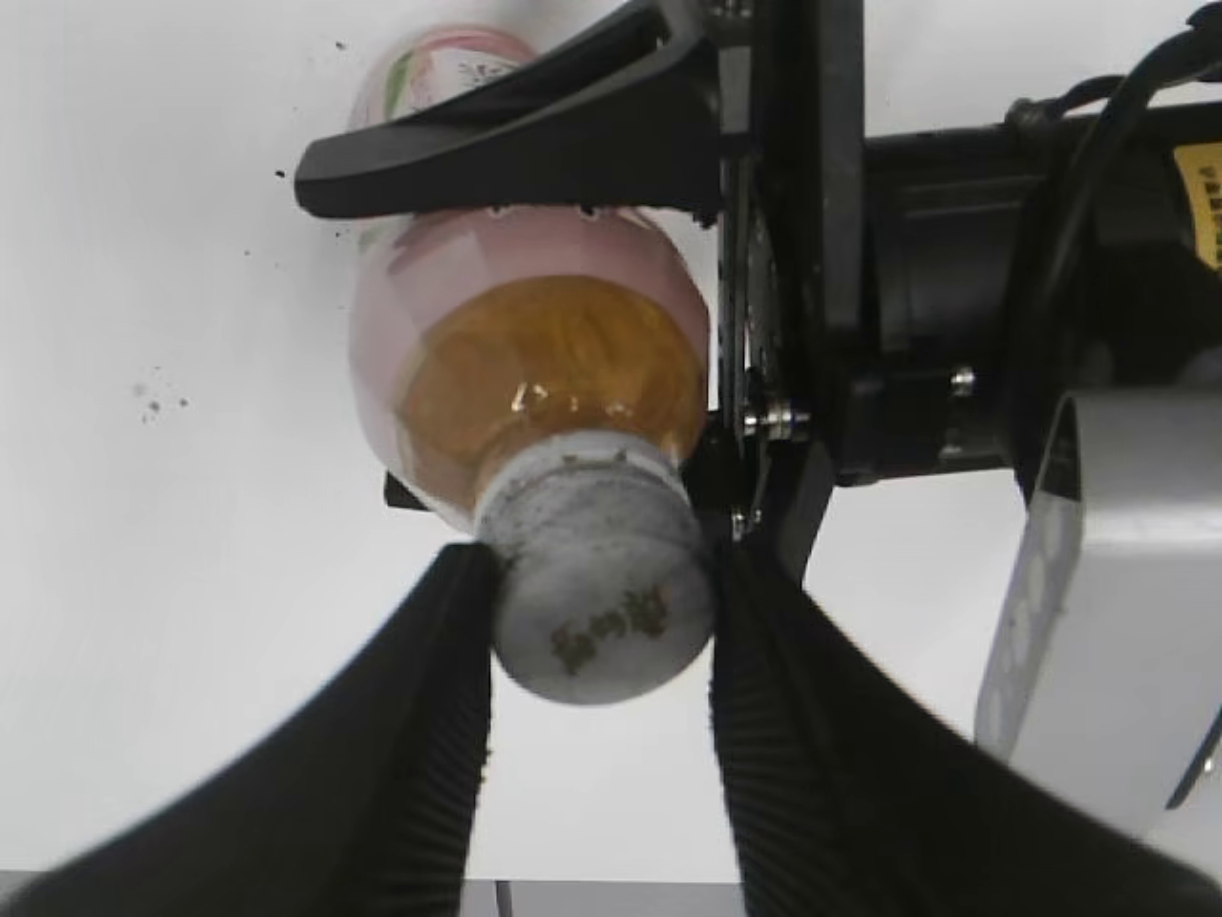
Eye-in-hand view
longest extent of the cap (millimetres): 36
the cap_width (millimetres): 25
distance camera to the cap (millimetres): 109
